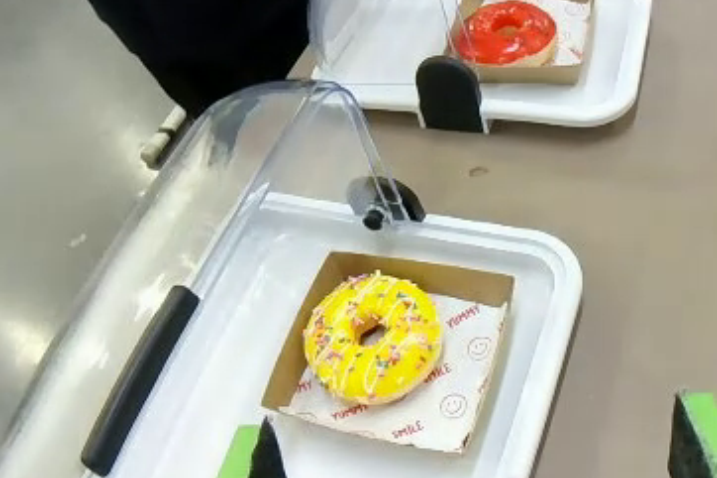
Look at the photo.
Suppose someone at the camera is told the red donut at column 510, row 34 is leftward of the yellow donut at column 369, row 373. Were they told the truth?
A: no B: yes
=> A
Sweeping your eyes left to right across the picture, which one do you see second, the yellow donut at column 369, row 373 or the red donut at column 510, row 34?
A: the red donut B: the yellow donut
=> A
